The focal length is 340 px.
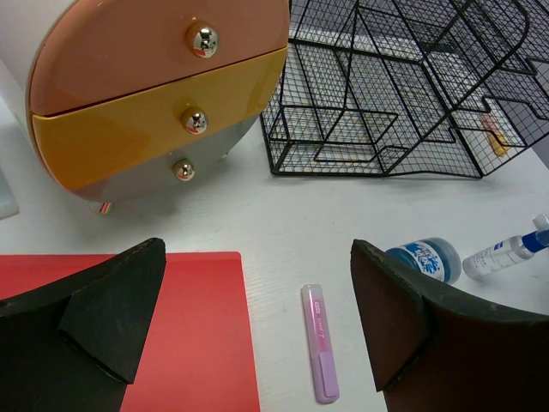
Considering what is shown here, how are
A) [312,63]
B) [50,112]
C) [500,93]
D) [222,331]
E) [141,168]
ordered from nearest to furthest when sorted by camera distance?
1. [50,112]
2. [141,168]
3. [222,331]
4. [312,63]
5. [500,93]

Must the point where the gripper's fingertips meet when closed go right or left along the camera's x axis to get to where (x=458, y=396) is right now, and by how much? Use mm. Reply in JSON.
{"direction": "right", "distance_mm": 44}

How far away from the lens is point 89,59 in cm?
19.6

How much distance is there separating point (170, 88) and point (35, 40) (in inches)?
3.36

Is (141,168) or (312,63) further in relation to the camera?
(312,63)

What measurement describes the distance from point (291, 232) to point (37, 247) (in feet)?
0.898

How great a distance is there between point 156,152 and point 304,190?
8.80 inches

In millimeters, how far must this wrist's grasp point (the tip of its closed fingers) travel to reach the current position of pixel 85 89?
154

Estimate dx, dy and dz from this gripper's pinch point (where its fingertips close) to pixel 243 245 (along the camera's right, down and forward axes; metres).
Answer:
(-0.024, 0.025, 0.246)

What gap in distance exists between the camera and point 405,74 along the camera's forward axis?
2.262 feet

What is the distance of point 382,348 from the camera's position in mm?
107

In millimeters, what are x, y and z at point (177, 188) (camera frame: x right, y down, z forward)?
(-109, -25, 406)

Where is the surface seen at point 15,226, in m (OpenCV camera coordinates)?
(-0.252, 0.017, 0.333)

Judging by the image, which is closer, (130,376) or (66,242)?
(130,376)

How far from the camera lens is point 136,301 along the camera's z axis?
0.392 feet

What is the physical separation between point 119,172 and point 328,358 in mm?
273

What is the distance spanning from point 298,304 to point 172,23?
0.974 ft

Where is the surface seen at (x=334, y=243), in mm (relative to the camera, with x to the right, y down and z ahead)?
(86, 44, 434)

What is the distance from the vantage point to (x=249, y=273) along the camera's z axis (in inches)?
14.98

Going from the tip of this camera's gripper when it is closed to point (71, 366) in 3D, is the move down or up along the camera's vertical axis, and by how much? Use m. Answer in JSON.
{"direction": "down", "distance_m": 0.021}

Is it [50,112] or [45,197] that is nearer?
[50,112]

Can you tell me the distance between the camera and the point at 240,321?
344 millimetres

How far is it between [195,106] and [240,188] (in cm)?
16.4

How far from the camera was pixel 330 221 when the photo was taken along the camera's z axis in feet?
1.475

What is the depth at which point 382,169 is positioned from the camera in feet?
1.719

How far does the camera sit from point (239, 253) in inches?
15.21

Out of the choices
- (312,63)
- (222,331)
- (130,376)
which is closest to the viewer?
(130,376)
